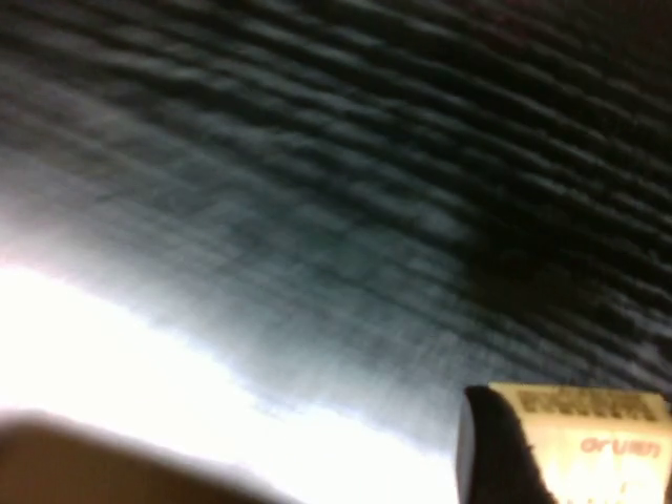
Question: Compute the depth of the point at [202, 235] in camera coordinates. (in inches) Return JSON.
Answer: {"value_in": 5.7}

Question: What's the distance to the point at [244, 331] from the camera position? (in inches) Return JSON.
Answer: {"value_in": 6.0}

Question: Can you tell if the point at [492, 467] is more than 2 inches away from the camera? Return JSON.
Answer: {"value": true}

Question: Where along the depth axis is the point at [206, 354], counting from the camera? (in inches) Return JSON.
Answer: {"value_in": 6.1}

Question: The point at [95, 226] is less than 3.5 inches from camera, true? Return JSON.
Answer: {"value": false}

Question: How much is the distance from the point at [206, 354] to the point at [316, 354]? (in inches) Return JSON.
Answer: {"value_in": 1.1}

